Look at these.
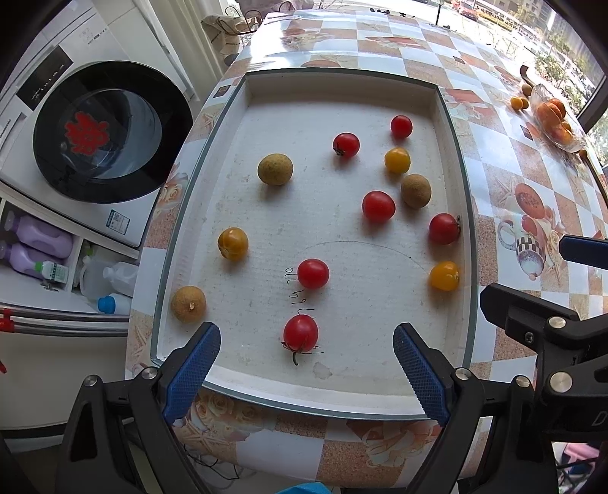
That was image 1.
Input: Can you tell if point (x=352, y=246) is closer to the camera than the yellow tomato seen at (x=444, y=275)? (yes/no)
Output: No
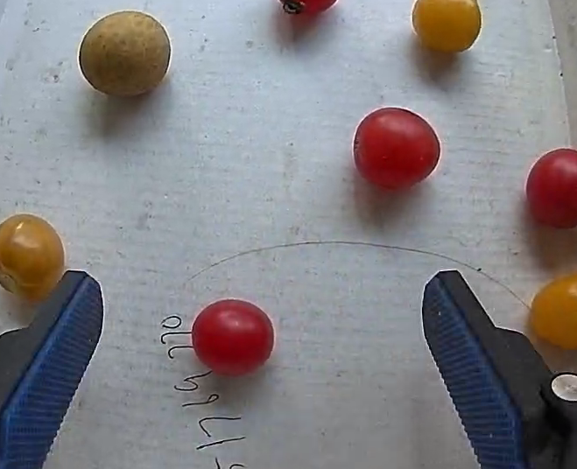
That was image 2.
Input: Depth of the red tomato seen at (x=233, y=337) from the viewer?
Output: The photo places the red tomato seen at (x=233, y=337) at a depth of 13.0 centimeters.
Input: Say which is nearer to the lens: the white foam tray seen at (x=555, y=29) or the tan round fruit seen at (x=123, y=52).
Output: In the depth comparison of the white foam tray seen at (x=555, y=29) and the tan round fruit seen at (x=123, y=52), the closer one is the tan round fruit.
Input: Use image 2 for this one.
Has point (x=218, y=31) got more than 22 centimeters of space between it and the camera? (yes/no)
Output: No
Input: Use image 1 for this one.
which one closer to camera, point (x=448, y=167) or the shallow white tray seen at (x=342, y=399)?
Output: Looking at point (x=448, y=167) and the shallow white tray seen at (x=342, y=399), what sits nearer the lens is the shallow white tray seen at (x=342, y=399).
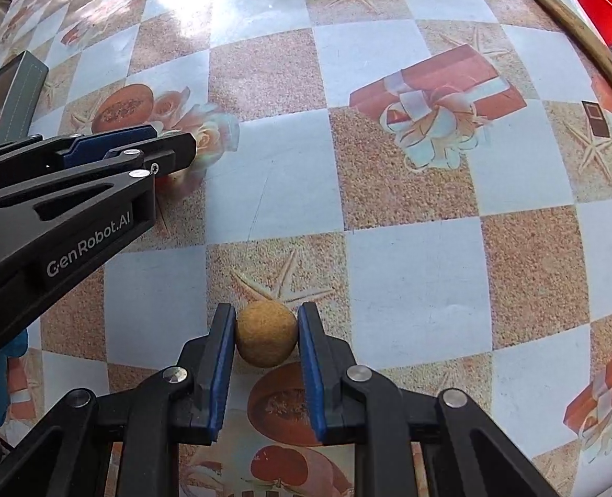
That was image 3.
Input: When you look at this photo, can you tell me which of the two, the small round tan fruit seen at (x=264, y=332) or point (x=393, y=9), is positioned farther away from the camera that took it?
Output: Depth comparison of the small round tan fruit seen at (x=264, y=332) and point (x=393, y=9): the farther is point (x=393, y=9).
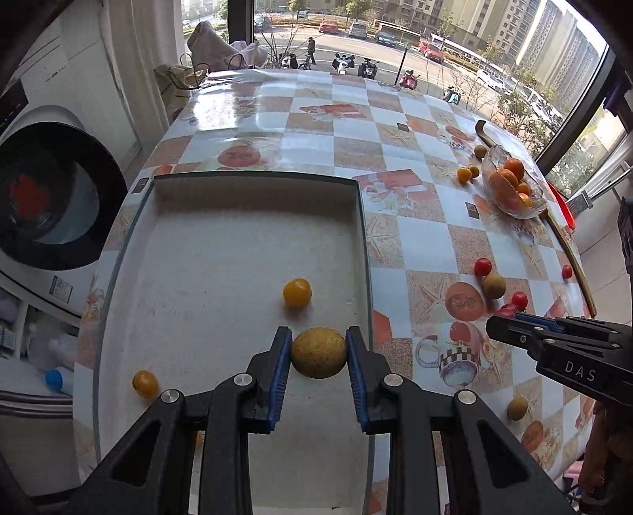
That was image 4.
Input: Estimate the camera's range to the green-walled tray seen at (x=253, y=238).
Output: The distance between the camera and the green-walled tray seen at (x=253, y=238) comes out to 21.3 centimeters.
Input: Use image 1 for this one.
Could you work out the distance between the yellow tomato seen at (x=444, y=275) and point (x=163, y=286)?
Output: As the crow flies, the yellow tomato seen at (x=444, y=275) to point (x=163, y=286) is 19.4 centimeters.
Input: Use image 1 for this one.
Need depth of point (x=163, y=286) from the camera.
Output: The distance between the lens and point (x=163, y=286) is 14.4 centimeters.
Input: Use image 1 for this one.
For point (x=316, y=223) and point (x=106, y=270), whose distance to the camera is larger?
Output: Between point (x=316, y=223) and point (x=106, y=270), the object deeper in the scene is point (x=106, y=270).
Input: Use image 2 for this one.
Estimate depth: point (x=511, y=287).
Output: The depth of point (x=511, y=287) is 15.0 centimeters.
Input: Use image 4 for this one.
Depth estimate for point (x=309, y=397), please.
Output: Point (x=309, y=397) is at a depth of 16.3 centimeters.
